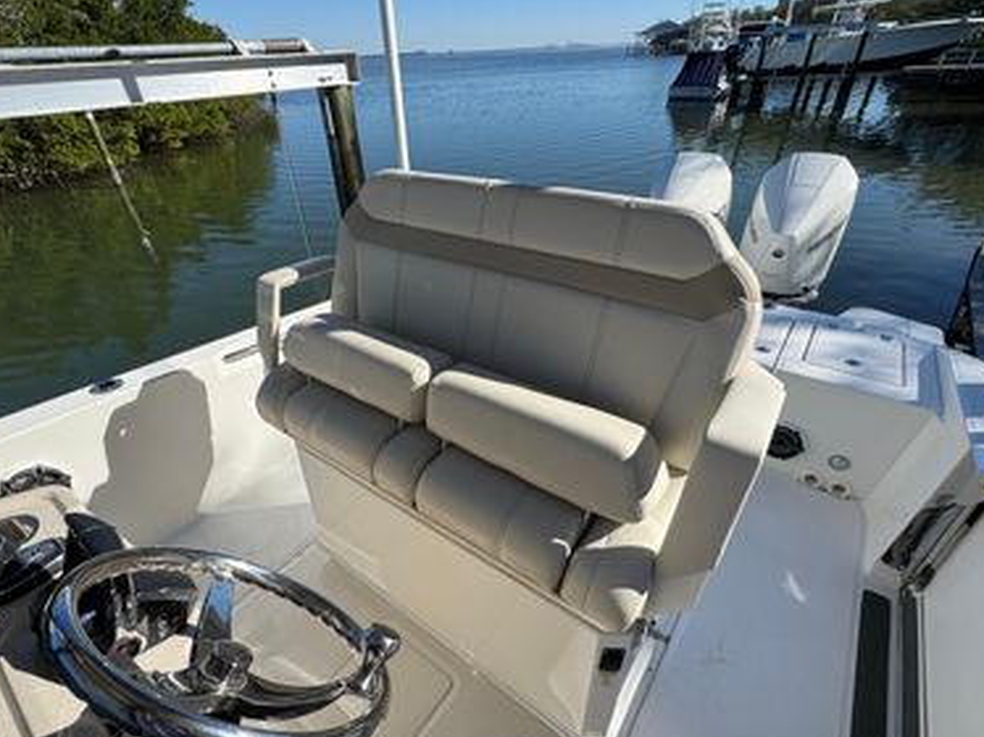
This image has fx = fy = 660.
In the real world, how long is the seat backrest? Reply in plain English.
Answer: I'd guess 3 ft.
